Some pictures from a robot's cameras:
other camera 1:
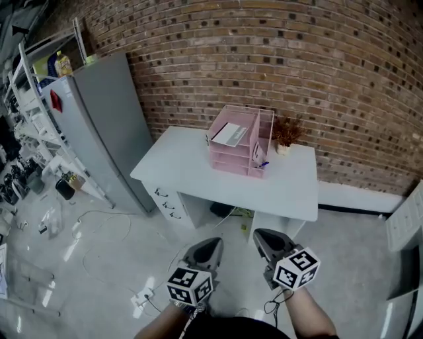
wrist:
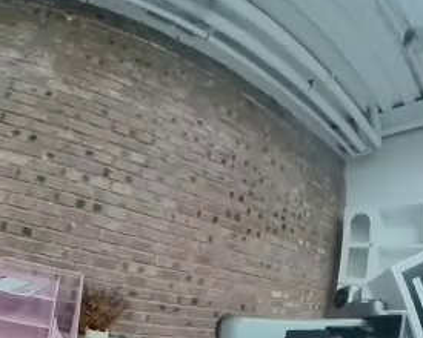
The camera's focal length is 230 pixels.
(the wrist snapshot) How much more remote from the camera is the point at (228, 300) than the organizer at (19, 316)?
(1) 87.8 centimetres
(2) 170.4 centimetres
1
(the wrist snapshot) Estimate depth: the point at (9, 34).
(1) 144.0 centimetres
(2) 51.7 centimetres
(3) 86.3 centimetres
3
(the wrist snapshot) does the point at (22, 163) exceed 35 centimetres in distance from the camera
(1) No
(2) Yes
2
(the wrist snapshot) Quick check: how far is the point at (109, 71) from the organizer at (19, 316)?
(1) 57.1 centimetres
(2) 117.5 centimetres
2
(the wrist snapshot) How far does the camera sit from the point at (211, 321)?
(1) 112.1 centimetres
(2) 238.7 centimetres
1
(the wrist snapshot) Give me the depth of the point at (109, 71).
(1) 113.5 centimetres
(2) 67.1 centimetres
1
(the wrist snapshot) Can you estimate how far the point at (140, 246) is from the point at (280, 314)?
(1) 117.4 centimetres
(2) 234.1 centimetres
1
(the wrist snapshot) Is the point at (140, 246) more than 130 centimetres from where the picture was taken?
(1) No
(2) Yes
1
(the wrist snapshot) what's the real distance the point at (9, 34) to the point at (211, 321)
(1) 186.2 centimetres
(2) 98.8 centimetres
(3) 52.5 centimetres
1
